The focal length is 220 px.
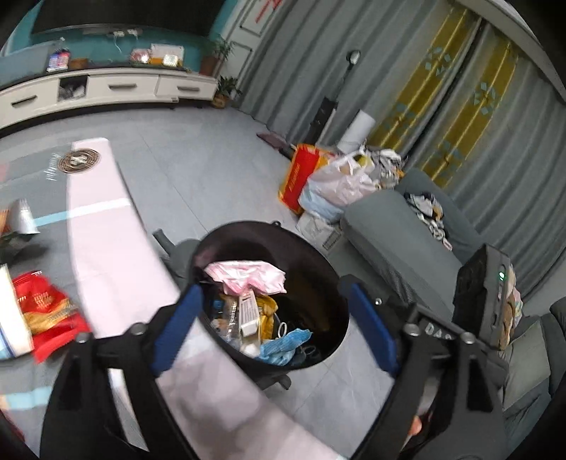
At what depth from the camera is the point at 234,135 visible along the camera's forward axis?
1.683 metres

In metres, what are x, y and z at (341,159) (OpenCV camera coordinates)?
(0.280, -0.286, 0.847)

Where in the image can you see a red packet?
[45, 314]

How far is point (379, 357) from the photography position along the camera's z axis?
0.072 metres

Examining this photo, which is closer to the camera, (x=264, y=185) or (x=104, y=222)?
(x=104, y=222)

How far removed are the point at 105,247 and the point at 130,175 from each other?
867 millimetres

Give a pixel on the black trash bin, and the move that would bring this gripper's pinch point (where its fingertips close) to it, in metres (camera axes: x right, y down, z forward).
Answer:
[329,283], offset (0.089, 0.054, 0.202)

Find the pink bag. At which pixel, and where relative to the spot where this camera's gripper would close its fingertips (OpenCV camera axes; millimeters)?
(247, 277), offset (-40, 39, 188)

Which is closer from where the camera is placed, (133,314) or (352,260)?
(133,314)

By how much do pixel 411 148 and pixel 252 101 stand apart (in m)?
1.791

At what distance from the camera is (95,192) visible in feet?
0.751

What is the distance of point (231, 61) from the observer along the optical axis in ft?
5.923

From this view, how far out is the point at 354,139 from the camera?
1493mm

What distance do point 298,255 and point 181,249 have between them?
0.269 m

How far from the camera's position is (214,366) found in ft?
0.552

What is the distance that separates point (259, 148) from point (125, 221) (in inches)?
63.08

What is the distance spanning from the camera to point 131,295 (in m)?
0.176

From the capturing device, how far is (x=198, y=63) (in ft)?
5.200

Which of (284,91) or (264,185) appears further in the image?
(284,91)

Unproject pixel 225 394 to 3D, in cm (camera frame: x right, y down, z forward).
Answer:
(-4.4, 15.2, 15.2)
